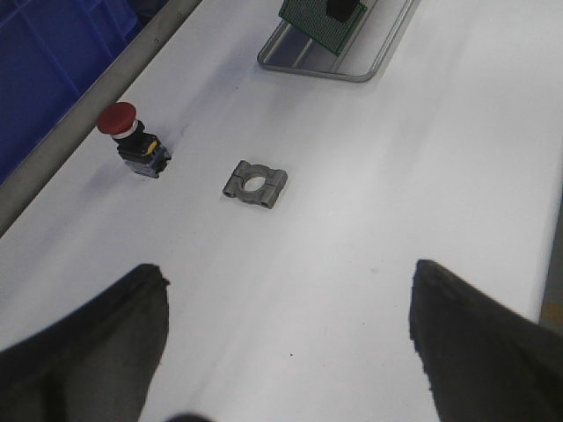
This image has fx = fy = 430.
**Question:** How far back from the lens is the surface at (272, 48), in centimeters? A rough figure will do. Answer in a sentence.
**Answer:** The surface at (272, 48) lies at roughly 51 centimeters from the camera.

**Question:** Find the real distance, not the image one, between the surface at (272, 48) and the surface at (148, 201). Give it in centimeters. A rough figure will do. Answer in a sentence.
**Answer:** The surface at (272, 48) and the surface at (148, 201) sit about 23 centimeters from each other.

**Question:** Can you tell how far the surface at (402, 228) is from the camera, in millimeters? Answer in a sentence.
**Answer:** The camera sees the surface at (402, 228) at a depth of 350 millimeters.

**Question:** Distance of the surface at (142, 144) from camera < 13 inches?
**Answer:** nope

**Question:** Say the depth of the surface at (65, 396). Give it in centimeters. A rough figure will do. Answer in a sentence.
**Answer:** The surface at (65, 396) has a depth from the camera of 7 centimeters.

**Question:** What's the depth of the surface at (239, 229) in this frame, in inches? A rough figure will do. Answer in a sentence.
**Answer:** In this image, the depth of the surface at (239, 229) is roughly 15 inches.

